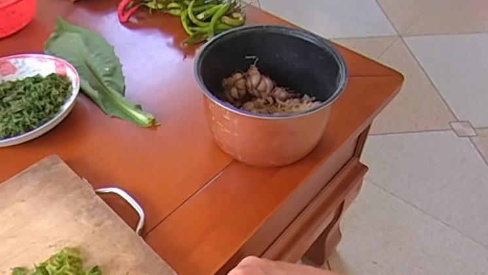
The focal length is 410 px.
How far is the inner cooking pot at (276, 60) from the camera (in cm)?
50.7
